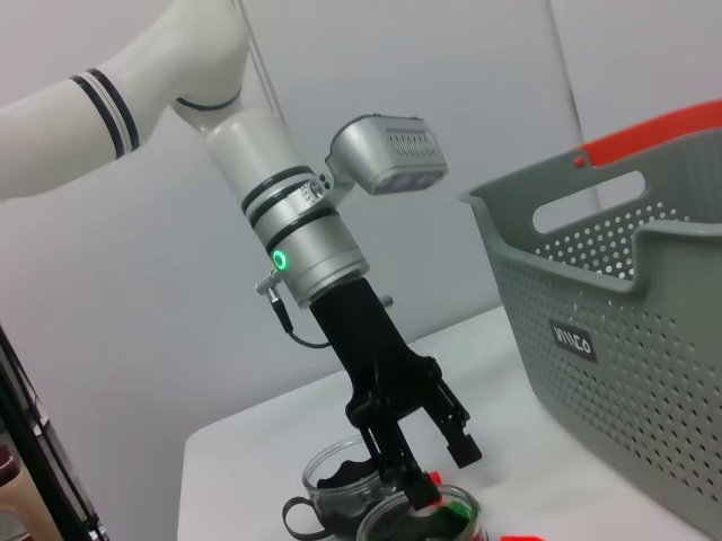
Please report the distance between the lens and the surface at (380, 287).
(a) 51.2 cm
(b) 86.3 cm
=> b
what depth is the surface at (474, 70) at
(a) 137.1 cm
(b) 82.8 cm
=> b
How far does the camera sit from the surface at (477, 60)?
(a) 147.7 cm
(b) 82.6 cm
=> b
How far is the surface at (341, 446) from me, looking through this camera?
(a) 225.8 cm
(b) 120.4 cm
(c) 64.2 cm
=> c
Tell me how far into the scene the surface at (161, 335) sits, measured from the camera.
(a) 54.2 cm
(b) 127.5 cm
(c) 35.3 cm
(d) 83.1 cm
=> d
